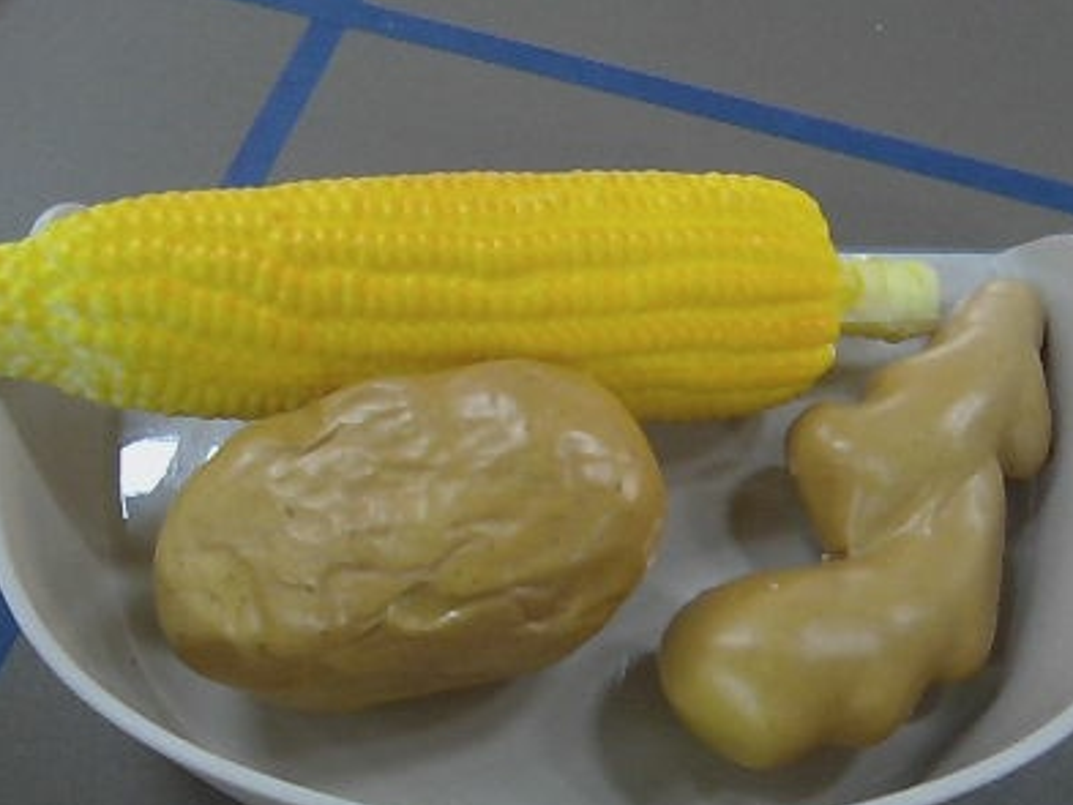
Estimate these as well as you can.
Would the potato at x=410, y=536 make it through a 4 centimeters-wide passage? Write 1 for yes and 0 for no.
0

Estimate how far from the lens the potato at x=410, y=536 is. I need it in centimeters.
I'd estimate 20 centimeters.

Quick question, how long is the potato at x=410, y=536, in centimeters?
9 centimeters end to end.

